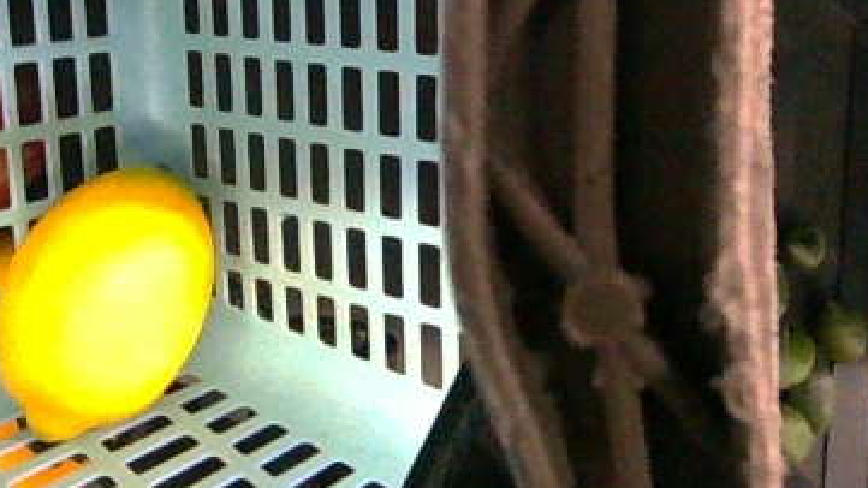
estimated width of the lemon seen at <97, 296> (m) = 0.08
